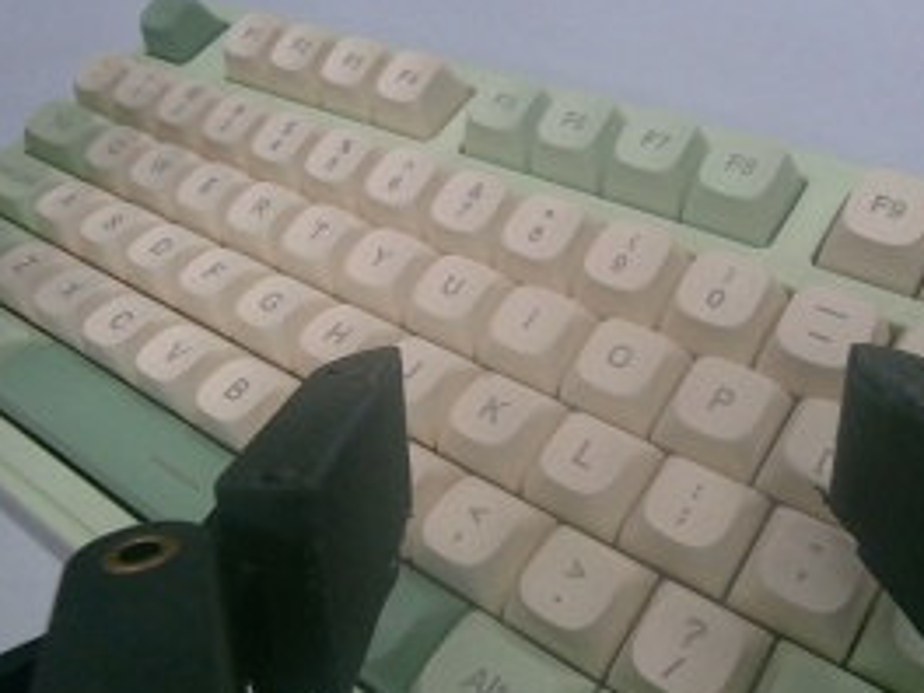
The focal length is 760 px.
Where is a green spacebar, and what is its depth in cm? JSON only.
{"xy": [131, 446], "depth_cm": 14.0}
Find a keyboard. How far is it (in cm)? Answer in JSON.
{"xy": [288, 194], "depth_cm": 17.0}
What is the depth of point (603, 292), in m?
0.139
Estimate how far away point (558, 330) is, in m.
0.136
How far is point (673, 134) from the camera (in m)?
0.150
